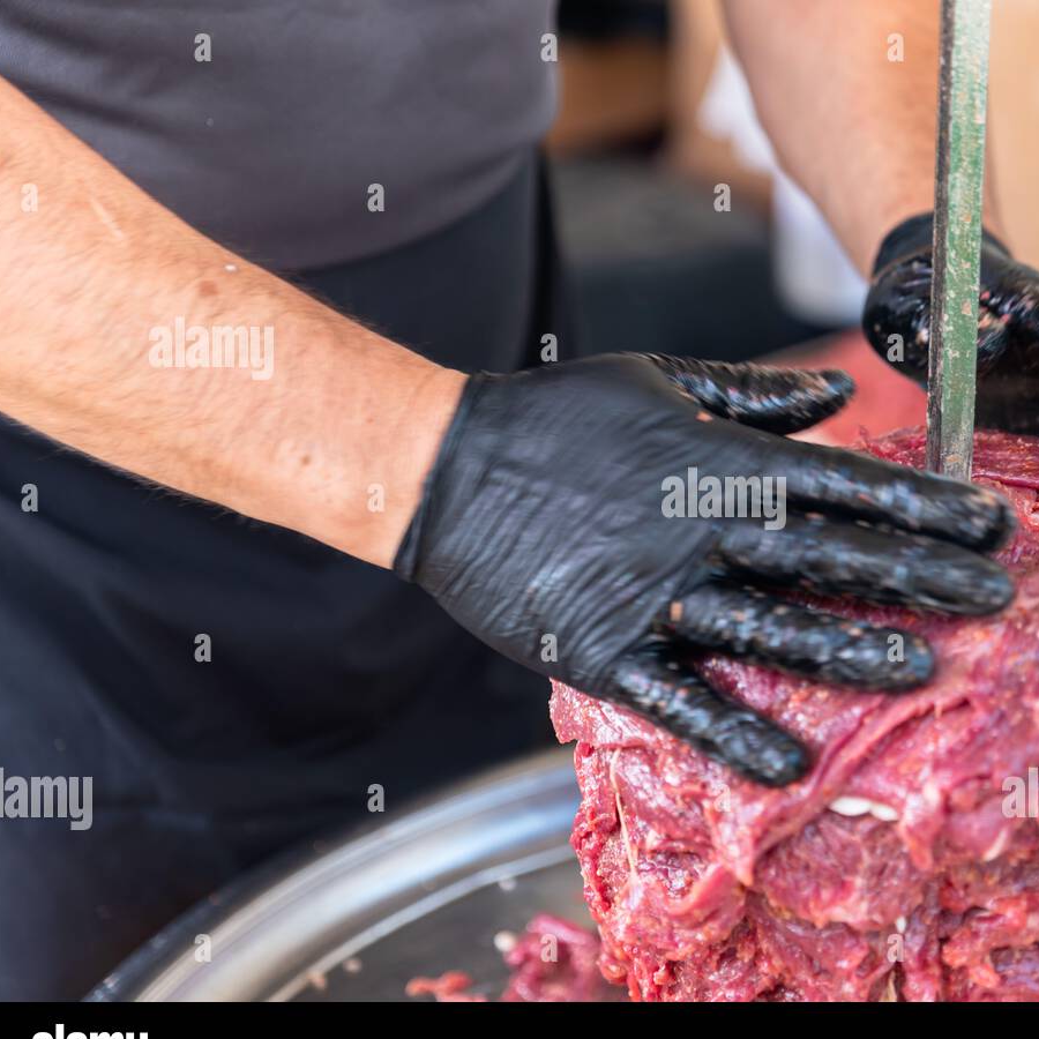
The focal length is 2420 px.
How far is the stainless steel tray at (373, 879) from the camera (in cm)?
103.8
